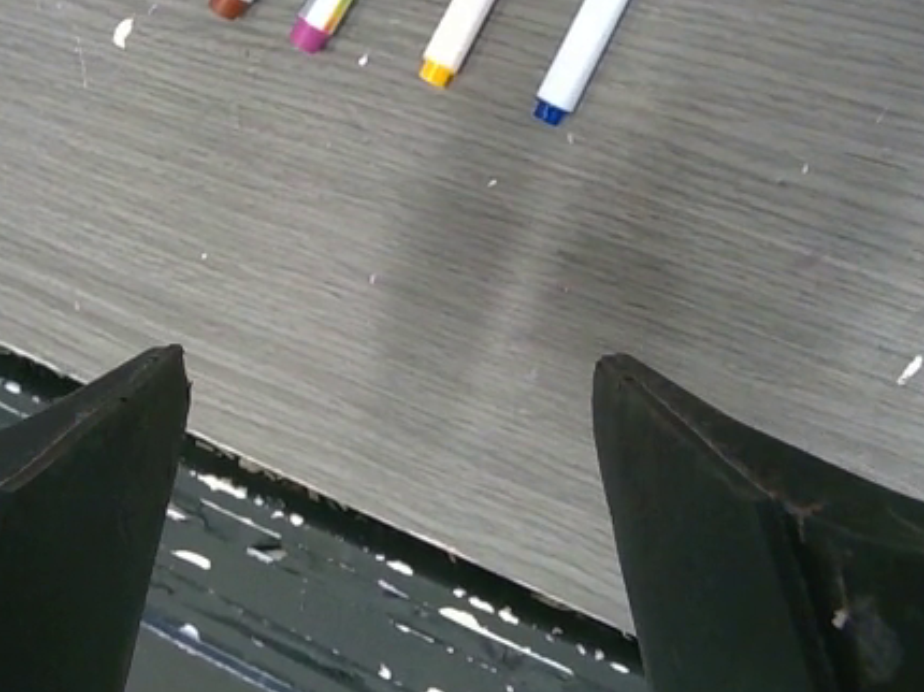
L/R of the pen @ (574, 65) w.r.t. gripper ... Right.
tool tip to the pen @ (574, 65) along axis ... 0.089 m.
